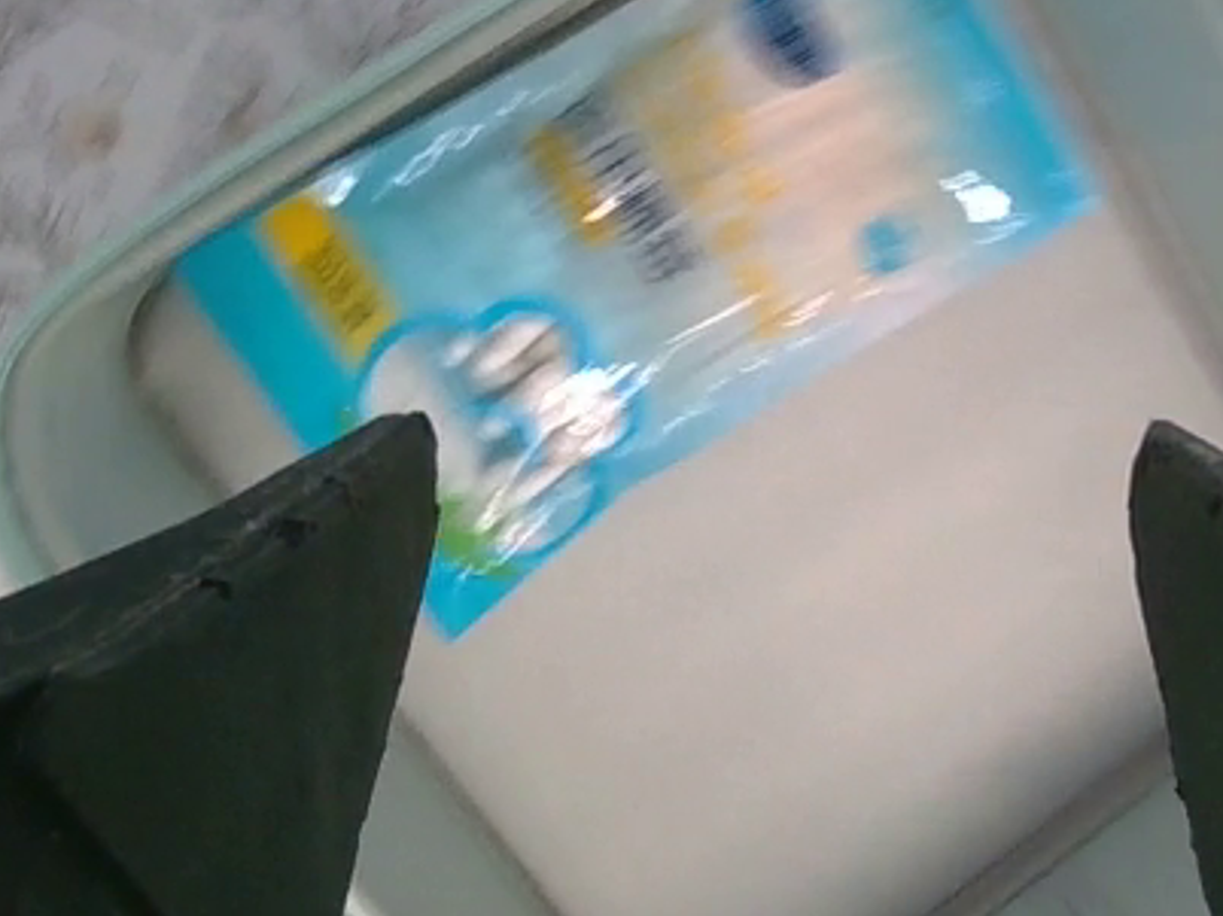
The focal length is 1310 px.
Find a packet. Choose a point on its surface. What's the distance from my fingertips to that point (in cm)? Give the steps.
Where the fingertips would meet: pixel (772, 444), depth ~ 14.9 cm
Packet: pixel (600, 251), depth ~ 26.7 cm
Ahead = object depth - fingertip depth = 26.7 - 14.9 = 11.8 cm
Right of the fingertips ~ -3.7 cm
Down from the fingertips ~ -2.4 cm
Straight-line distance = sqrt(ahead**2 + right**2 + down**2) = sqrt(11.8**2 + (-3.7)**2 + (-2.4)**2) = 12.6 cm
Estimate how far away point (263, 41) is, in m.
0.27
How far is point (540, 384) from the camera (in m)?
0.27
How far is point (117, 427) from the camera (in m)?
0.25
